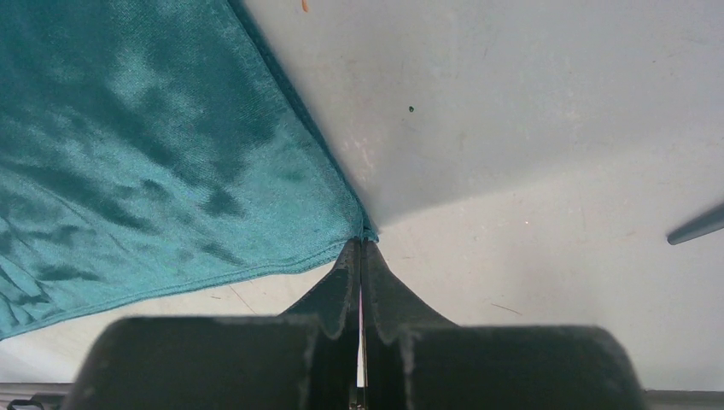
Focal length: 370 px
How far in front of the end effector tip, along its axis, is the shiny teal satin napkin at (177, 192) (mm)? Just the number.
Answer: 28
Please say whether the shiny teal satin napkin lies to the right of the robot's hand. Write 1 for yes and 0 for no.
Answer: 0
